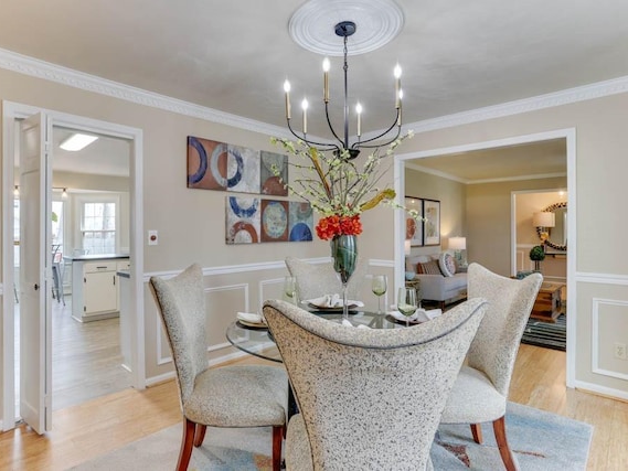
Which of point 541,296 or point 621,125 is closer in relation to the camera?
point 621,125

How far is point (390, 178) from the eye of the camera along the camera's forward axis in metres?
4.14

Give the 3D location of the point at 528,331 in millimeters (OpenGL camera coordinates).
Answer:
(2583, -1160, -4513)

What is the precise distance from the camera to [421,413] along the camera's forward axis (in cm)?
105

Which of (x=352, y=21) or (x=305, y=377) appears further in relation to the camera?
(x=352, y=21)

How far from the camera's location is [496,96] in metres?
3.14

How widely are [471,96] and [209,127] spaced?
2331mm

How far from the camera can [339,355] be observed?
3.20ft

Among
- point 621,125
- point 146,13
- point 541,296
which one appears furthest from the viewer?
point 541,296

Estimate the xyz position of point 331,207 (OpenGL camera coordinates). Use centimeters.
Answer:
(10, 15, -208)

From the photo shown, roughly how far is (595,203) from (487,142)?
3.30 feet

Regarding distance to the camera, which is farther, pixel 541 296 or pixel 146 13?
pixel 541 296

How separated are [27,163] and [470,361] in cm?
309

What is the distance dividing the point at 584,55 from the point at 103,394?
13.7 ft

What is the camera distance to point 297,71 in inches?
102

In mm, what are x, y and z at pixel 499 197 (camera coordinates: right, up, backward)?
(3966, 803, -7997)

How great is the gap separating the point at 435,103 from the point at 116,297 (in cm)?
491

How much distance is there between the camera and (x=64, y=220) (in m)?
7.32

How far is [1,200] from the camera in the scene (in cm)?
236

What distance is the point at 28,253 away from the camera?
2.46m

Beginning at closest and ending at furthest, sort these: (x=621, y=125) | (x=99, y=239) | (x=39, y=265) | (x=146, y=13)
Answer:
(x=146, y=13), (x=39, y=265), (x=621, y=125), (x=99, y=239)

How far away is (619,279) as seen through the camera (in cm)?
285

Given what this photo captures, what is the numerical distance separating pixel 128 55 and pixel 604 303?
153 inches
